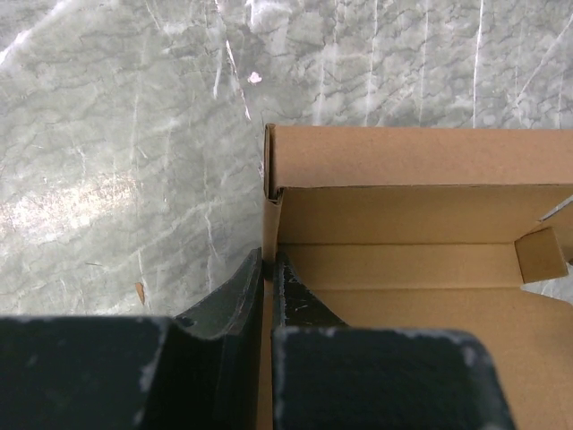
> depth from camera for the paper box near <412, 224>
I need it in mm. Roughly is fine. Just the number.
162
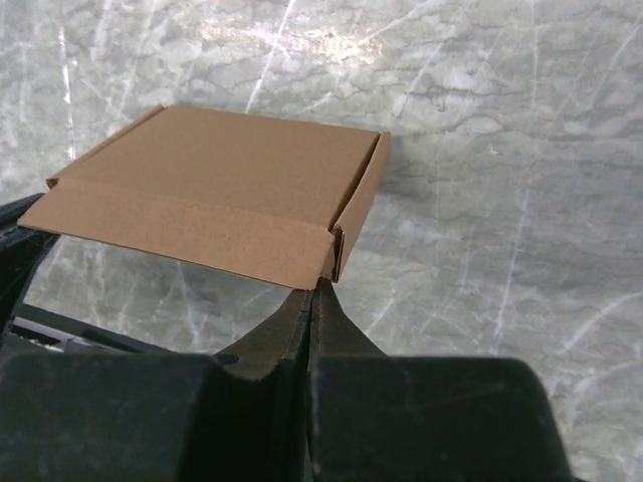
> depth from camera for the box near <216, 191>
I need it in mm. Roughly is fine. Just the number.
155
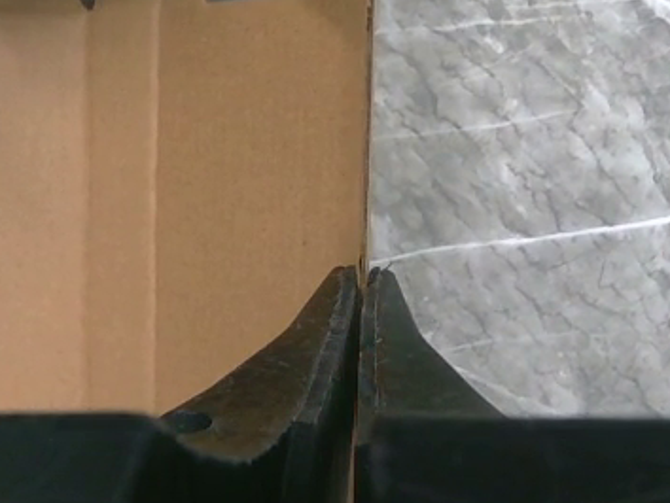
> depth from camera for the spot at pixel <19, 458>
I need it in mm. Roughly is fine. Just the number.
35
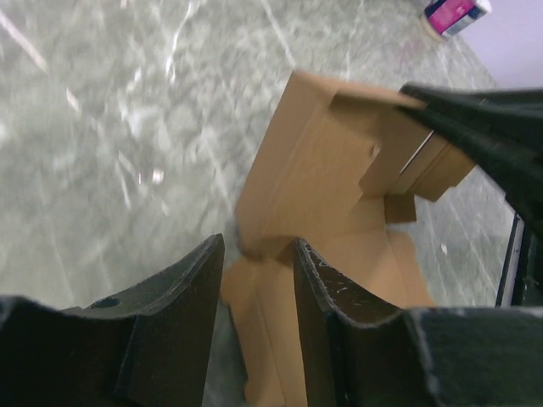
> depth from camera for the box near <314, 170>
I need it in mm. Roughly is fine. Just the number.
137
